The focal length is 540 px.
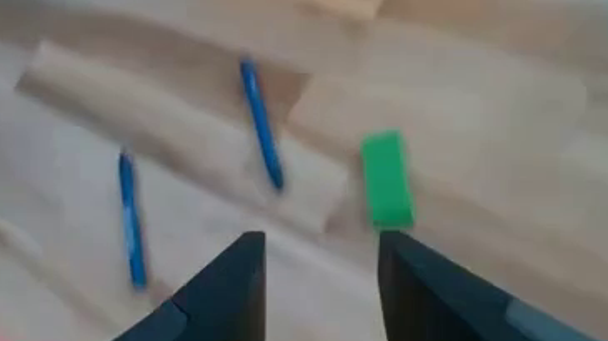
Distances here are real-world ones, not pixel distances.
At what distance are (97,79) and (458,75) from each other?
245 millimetres

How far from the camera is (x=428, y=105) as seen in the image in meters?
0.28

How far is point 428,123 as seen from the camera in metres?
0.28

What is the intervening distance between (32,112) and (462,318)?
1.286 feet

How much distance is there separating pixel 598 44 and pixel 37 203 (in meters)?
0.34

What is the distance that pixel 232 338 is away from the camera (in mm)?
66

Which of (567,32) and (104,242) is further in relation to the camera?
(104,242)

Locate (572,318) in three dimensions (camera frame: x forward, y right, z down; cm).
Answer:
(22.8, 11.0, 6.1)

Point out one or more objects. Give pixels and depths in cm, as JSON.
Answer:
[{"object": "green eraser", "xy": [387, 180], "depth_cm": 27.0}]

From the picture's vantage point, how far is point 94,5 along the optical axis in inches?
15.81

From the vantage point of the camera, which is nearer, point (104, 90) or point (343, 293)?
point (343, 293)

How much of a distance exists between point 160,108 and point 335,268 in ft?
0.52

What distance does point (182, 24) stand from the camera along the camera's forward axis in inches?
14.28

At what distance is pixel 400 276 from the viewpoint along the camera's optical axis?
9.2 centimetres

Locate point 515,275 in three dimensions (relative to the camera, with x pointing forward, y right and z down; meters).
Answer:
(0.241, 0.092, 0.046)

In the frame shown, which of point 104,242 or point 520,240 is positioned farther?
point 104,242

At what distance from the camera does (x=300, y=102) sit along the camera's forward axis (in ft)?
1.01

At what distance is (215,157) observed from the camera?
31.7cm
